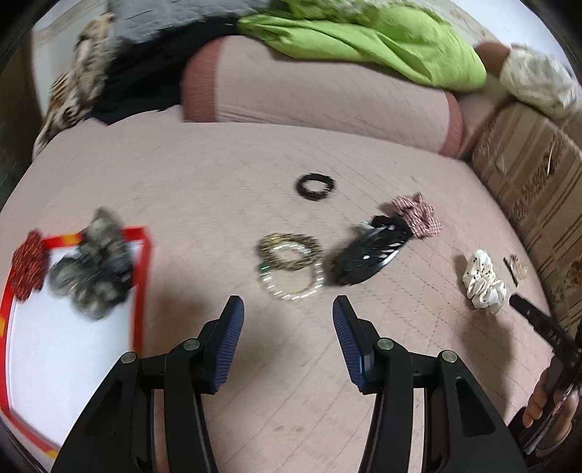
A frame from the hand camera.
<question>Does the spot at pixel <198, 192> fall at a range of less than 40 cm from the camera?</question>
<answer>yep</answer>
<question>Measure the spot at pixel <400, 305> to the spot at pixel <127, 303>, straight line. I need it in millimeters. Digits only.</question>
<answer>289</answer>
